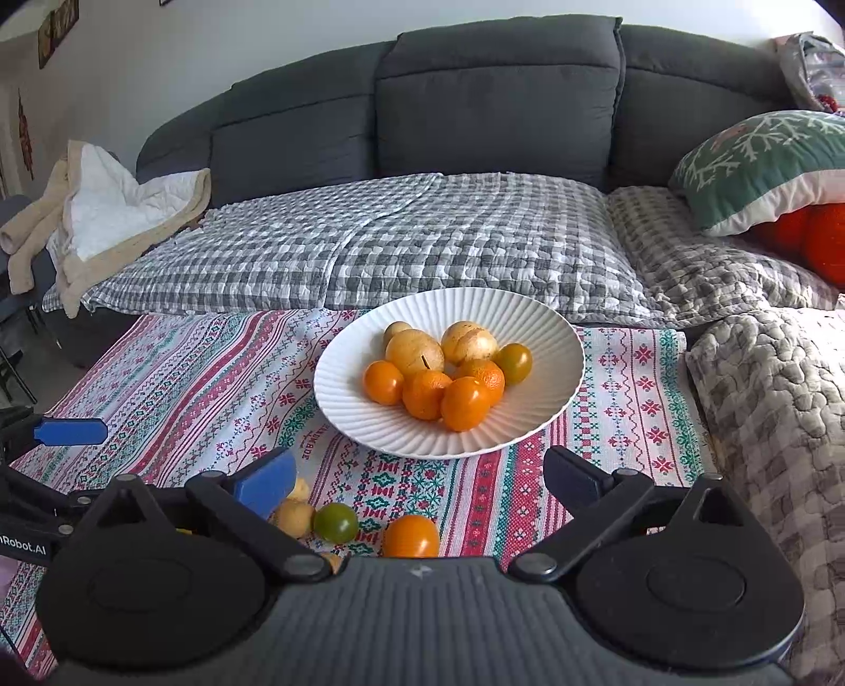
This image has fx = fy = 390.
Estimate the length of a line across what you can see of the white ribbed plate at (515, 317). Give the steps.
Actual size ≈ 20.3 cm
Edge pixels: (315, 393), (583, 353)
Apparent size = √((583 − 315)² + (393 − 353)²) = 271 px
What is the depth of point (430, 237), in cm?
46.2
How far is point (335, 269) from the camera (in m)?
0.46
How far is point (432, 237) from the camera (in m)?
0.46
